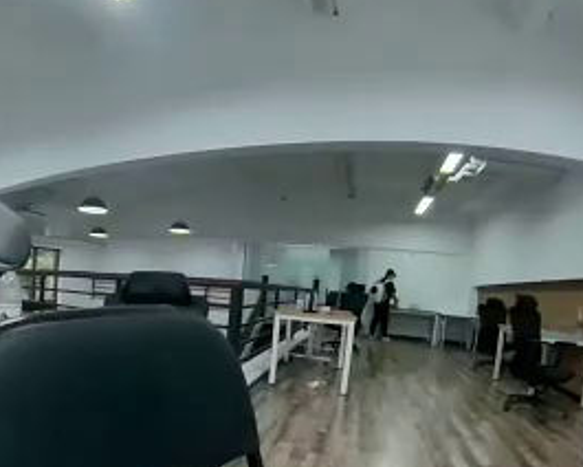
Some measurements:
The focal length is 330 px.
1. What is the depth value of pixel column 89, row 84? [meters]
3.60
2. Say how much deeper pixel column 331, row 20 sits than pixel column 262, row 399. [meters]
0.42
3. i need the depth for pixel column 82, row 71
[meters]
3.60
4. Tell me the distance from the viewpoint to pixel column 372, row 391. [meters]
3.35
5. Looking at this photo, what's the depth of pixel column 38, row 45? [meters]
3.30
